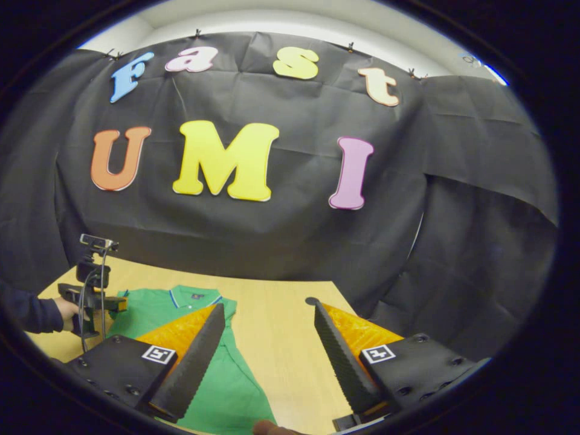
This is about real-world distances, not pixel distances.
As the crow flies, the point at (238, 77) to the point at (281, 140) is 37.9 cm.
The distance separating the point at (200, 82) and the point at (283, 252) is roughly 86.2 cm.
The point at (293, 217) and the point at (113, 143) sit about 84.0 cm from each other.
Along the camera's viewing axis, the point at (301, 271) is 77.7 cm out.
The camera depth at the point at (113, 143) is 48.8 cm.
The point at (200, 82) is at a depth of 53.6 cm.
